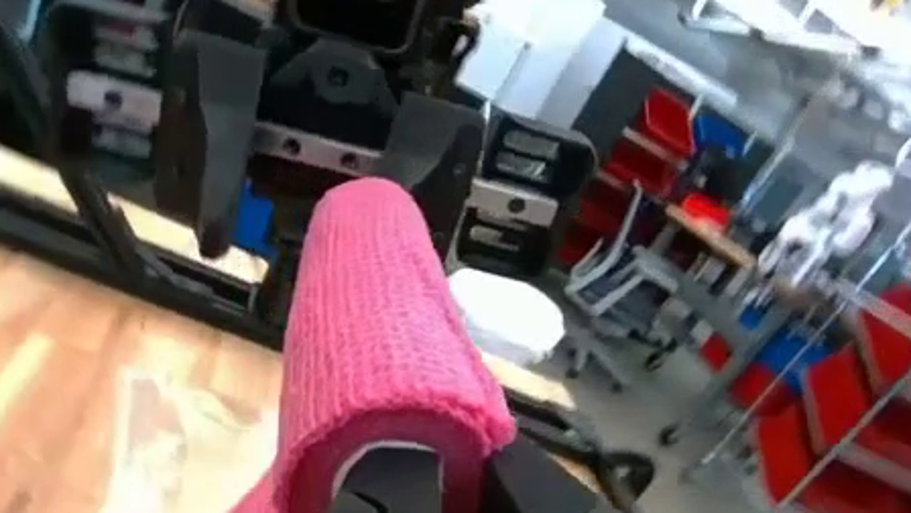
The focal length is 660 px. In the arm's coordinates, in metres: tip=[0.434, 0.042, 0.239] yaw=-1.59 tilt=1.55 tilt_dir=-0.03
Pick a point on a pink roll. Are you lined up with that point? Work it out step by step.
Pink roll: at (391, 381)
Spot straight below the gripper: below the picture
Error right in the picture ≈ -0.017 m
Error up in the picture ≈ -0.014 m, after correcting for the viewing angle (in raw pixels, the point is above the landing spot)
Picture right, in the arm's axes = (cos(yaw), sin(yaw)) = (cos(-1.59), sin(-1.59)) = (-0.019, -1.000)
Picture up, in the arm's axes = (-sin(yaw), cos(yaw)) = (1.000, -0.019)
Move = error right · picture right + error up · picture up = -0.017 · (-0.019, -1.000) + (-0.014) · (1.000, -0.019) = (-0.014, 0.017) m
New position = tip + move = (0.434, 0.042) + (-0.014, 0.017) = (0.420, 0.059) m
Length of the move = √((-0.014)² + 0.017²) = 0.022 m
Lined up (within 0.02 m)? 0.022 ≥ 0.02, so no
